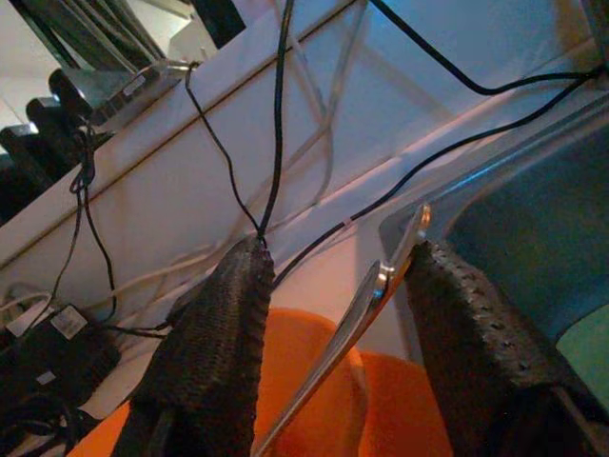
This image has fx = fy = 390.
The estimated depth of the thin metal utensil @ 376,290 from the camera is 9.9 centimeters.
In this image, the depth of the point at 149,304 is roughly 53.7 centimeters.
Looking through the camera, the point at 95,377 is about 49.5 centimeters away.
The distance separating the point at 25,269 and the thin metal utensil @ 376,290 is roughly 61.8 centimeters.
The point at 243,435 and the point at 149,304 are 51.4 centimeters apart.
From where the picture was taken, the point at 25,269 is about 55.1 centimeters away.
